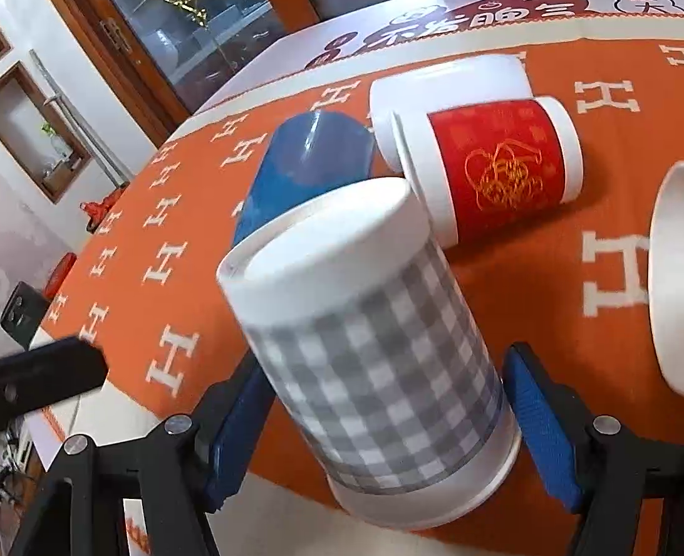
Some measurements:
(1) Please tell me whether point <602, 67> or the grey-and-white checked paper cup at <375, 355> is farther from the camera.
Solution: point <602, 67>
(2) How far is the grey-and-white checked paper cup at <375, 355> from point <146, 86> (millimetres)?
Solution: 1446 mm
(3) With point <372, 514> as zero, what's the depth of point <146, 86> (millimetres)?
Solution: 1026 mm
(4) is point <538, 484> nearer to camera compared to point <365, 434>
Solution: no
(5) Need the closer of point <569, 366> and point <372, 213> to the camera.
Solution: point <372, 213>
